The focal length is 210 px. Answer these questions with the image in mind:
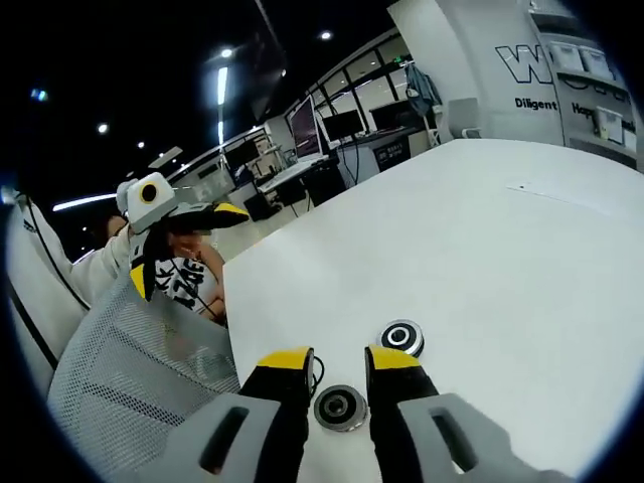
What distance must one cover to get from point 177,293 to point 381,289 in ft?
2.150

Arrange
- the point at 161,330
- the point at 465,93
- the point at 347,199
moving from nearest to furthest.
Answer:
the point at 161,330, the point at 347,199, the point at 465,93

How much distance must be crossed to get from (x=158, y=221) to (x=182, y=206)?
0.139 feet

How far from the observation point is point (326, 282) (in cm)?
31.0

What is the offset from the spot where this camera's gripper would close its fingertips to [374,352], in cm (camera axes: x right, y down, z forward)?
(1.7, -1.1, -3.3)

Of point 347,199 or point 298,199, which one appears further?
point 298,199

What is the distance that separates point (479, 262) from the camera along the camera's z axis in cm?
21.9

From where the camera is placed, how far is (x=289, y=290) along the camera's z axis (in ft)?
1.071

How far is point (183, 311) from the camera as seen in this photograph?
0.253 metres

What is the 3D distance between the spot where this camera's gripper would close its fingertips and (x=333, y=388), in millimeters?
60

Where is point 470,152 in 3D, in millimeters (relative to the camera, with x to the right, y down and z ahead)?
(507, -348, 606)

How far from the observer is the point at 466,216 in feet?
1.005

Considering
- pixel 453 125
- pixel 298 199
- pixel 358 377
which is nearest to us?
pixel 358 377

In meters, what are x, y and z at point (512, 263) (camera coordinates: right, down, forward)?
(0.219, 0.019, 0.190)

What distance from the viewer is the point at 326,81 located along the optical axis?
369.8 centimetres

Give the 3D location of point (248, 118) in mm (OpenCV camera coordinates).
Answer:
(-2027, -3117, 4175)

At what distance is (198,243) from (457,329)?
0.341 metres

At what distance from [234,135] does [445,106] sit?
4.780 meters

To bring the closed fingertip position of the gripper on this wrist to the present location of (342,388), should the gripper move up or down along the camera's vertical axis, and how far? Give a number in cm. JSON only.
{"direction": "down", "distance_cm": 5.4}

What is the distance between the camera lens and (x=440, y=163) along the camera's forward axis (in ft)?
1.949

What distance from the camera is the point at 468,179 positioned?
0.422 metres

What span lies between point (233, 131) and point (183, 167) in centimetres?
159.2

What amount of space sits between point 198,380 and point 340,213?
17.90 inches

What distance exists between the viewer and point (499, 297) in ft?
0.549

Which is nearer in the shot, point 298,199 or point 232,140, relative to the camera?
point 298,199

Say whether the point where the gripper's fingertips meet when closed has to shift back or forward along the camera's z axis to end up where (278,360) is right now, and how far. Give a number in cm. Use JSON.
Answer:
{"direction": "back", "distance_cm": 3.7}

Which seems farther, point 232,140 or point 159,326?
point 232,140
